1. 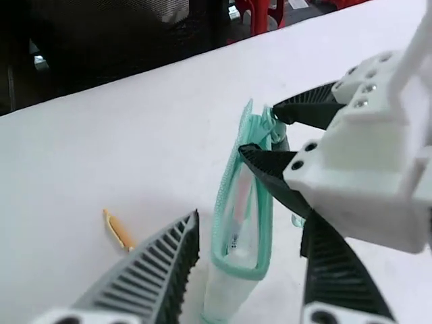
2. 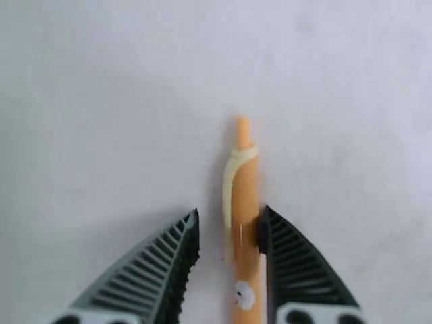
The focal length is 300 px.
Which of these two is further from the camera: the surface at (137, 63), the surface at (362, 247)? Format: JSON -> {"estimate": "surface at (362, 247)"}
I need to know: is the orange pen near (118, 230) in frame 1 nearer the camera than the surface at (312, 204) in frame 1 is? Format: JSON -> {"estimate": false}
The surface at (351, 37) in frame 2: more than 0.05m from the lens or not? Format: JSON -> {"estimate": true}
